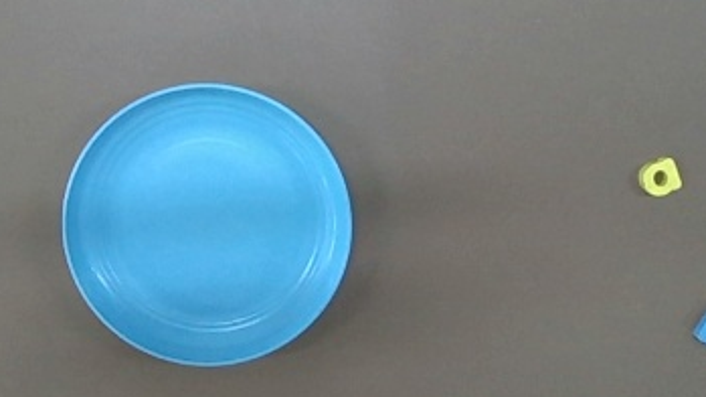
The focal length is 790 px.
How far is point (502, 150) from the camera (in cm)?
55.0
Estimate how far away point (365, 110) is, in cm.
54.5
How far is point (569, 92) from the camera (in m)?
0.544
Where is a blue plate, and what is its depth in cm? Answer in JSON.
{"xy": [205, 197], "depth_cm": 54.8}
